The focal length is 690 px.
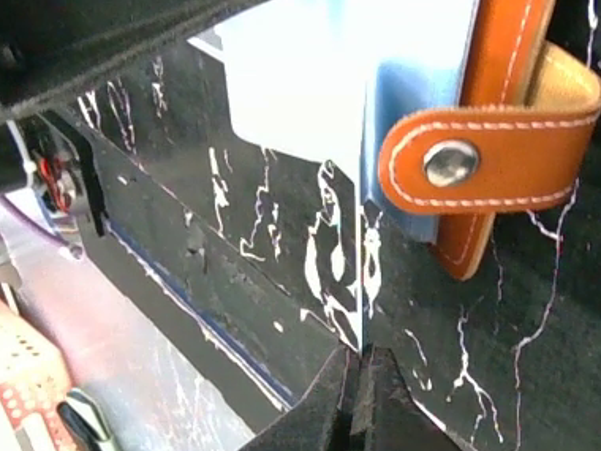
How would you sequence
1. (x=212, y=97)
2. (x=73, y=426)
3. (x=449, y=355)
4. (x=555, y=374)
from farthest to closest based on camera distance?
(x=73, y=426) → (x=212, y=97) → (x=449, y=355) → (x=555, y=374)

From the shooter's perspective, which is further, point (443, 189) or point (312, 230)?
point (312, 230)

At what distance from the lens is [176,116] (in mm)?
306

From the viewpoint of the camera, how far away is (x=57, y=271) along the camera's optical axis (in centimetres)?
63.7

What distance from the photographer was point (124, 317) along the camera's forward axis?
511 millimetres

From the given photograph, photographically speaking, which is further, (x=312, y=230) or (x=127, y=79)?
(x=127, y=79)

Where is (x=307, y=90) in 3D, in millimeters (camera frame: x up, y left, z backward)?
(36, -3, -193)

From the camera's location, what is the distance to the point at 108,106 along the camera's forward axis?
1.212 feet

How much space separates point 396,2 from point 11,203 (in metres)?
0.57

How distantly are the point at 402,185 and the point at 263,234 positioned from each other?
16.4cm

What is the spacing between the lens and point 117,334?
1.806 feet

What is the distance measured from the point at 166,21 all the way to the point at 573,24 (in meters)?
0.08

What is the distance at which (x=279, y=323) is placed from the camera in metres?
0.30

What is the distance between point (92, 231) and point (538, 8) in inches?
16.14

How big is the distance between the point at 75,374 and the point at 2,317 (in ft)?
0.48

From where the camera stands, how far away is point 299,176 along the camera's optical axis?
24.0 cm

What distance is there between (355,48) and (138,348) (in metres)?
0.39

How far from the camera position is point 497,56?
0.426ft

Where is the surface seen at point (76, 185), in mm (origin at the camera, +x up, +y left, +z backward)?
(24, 138, -456)

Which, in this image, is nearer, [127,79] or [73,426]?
[127,79]

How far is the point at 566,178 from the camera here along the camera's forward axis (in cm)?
12.3

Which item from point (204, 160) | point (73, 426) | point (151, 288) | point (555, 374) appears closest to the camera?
point (555, 374)

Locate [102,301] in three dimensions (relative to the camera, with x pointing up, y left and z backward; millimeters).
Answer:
(-60, 151, -553)
